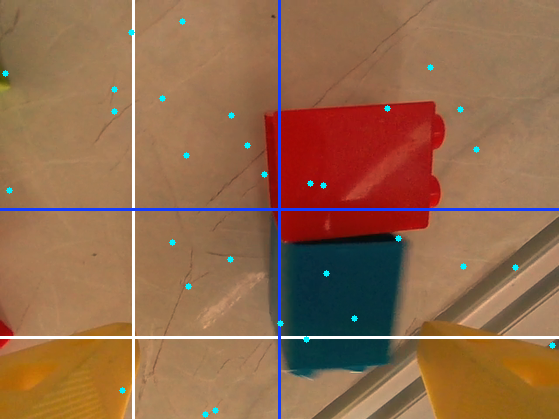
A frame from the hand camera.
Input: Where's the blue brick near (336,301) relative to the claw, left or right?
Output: right
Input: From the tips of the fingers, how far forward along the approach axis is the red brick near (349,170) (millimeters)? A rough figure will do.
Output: 9 mm
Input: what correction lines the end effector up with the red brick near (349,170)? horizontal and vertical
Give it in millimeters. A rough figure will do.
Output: right: 17 mm; up: 45 mm
